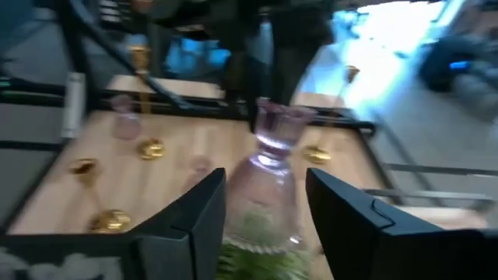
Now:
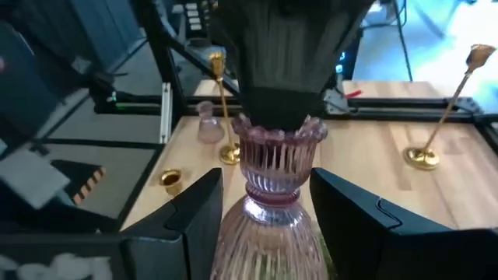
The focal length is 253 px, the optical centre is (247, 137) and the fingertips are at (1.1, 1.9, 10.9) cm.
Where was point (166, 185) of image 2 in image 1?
[79, 173]
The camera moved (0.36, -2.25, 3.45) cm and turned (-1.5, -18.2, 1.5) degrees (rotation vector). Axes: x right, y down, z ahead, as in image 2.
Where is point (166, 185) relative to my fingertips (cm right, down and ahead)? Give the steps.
In image 1: (79, 173)
Lens distortion: small
With the camera's turn undone = (79, 173) rotated by (1.5, 18.2, -1.5) degrees = (178, 165)
Parallax in y = 165 - 185 = -20 px
Pixels from centre = 165 - 137 = 28 px
Depth = (focal length × move down - pixels from centre × move ahead) / parallax = (253 × (-2.25) - 28 × 3.45) / (-20) = (-569.25 - 96.6) / (-20) = -665.85 / (-20) = 33.3 cm
Right of the camera ≈ -10.8 cm
Down from the camera ≈ 6.4 cm
From the fingertips = (right, down, depth) - fingertips = (-10.8, 6.4, 33.3) - (1.1, 1.9, 10.9) = (-11.9, 4.5, 22.4) cm
Between the fingers? no
